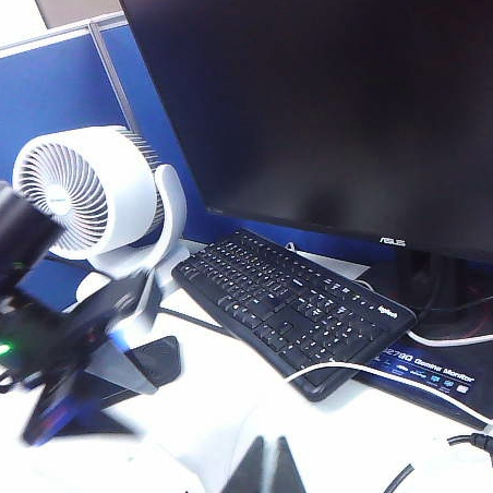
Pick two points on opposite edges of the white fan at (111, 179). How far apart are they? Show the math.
True size ≈ 22.0 cm
Edge pixels: (82, 258), (130, 131)
Size in pixels = √((130 - 82)² + (258 - 131)²) = 136 px
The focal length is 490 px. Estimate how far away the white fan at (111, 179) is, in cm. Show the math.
Depth = focal length · true size / size in pixels = 490 · 22.0 / 136 = 79.3 cm
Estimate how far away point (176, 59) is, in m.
0.55
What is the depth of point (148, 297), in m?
0.37
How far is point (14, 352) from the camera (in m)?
0.37
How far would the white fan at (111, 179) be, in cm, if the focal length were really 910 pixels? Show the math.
Depth = focal length · true size / size in pixels = 910 · 22.0 / 136 = 147.2 cm
